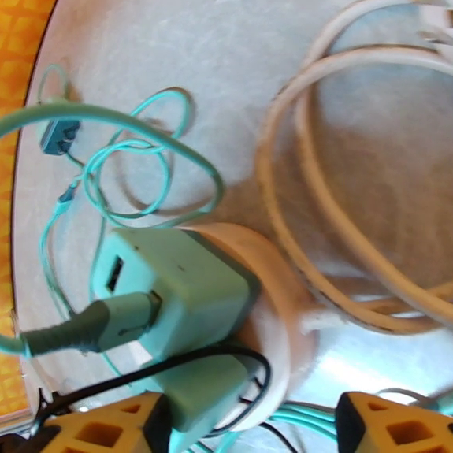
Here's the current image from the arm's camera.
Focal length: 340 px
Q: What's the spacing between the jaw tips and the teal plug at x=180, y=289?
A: 4.0 centimeters
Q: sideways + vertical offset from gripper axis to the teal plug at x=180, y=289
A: left by 2.2 centimeters / up by 3.1 centimeters
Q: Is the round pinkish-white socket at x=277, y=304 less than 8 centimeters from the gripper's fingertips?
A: yes
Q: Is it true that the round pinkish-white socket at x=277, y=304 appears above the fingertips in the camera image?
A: yes
